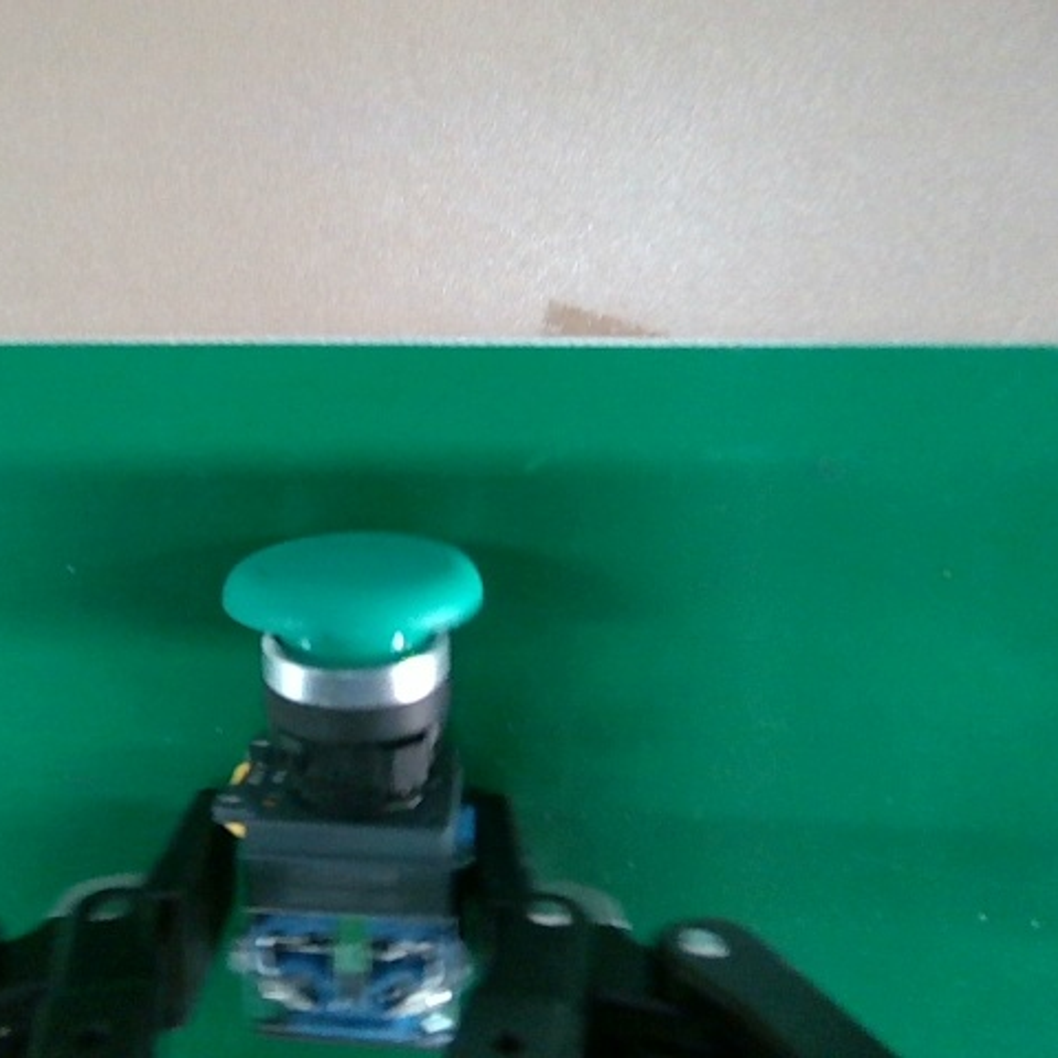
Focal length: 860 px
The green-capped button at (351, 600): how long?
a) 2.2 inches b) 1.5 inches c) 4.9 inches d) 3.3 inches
b)
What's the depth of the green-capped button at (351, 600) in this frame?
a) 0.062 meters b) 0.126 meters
b)
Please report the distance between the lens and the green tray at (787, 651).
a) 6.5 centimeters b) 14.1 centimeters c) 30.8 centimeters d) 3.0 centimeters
b)
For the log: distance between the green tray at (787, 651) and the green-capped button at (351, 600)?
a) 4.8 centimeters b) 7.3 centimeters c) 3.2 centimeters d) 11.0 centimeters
b)
